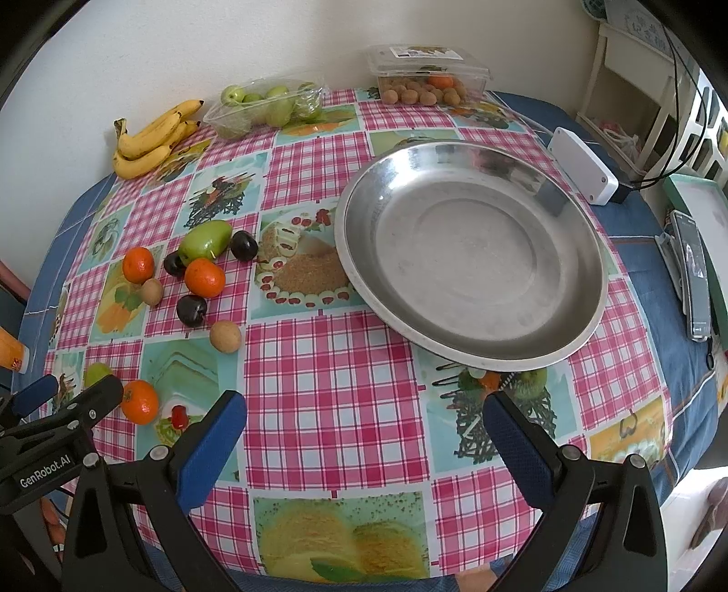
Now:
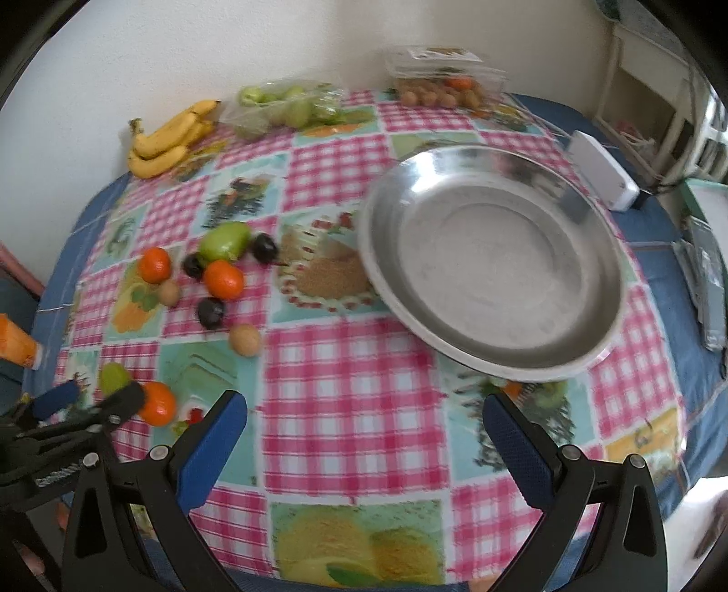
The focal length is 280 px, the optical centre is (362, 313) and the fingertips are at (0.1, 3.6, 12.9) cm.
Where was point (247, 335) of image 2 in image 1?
[228, 332]
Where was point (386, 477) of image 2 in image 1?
[366, 470]
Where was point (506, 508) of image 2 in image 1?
[489, 500]
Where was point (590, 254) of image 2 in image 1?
[568, 247]
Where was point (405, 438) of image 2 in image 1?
[385, 430]
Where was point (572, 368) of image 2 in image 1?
[552, 359]
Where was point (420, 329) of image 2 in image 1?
[397, 323]
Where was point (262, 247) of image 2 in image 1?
[243, 245]
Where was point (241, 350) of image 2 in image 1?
[222, 346]
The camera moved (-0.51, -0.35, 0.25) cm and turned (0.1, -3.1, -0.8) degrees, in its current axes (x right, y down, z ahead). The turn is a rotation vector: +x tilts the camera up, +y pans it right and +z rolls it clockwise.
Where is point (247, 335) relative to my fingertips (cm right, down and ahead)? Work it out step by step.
Match in image 1: (228, 332)
Lens distortion: small
Corrected for the turn = (228, 332) rotated by (-0.1, 3.1, 0.8) degrees = (246, 330)
Shift in y = 330 − 335 = -5 px, too small to triangulate
Estimated depth ≈ 19.0 cm
Right of the camera ≈ -8.3 cm
Down from the camera ≈ 1.6 cm
Offset = (right, down, depth) − fingertips = (-8.3, 1.6, 19.0) − (0.1, 3.6, 12.9) = (-8.4, -2.0, 6.1) cm
If I closed now, would that point be between the fingertips? no
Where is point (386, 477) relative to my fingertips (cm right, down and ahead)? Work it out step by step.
Match in image 1: (366, 470)
Lens distortion: too large to triangulate
Estimated depth ≈ 15.6 cm
Right of the camera ≈ 1.5 cm
Down from the camera ≈ 10.5 cm
Offset = (right, down, depth) − fingertips = (1.5, 10.5, 15.6) − (0.1, 3.6, 12.9) = (1.4, 6.9, 2.7) cm
If I closed now, would that point be between the fingertips? no
